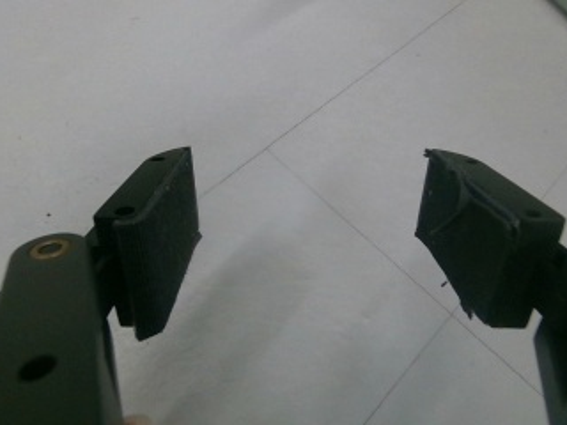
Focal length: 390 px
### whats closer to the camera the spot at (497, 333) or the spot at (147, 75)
spot at (497, 333)

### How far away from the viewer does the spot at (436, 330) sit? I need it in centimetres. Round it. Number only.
13

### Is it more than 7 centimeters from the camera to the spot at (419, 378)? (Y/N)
Y.

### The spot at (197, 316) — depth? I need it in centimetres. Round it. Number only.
13

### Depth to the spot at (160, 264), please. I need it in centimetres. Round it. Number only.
9

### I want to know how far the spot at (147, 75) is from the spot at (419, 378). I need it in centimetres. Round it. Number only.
16

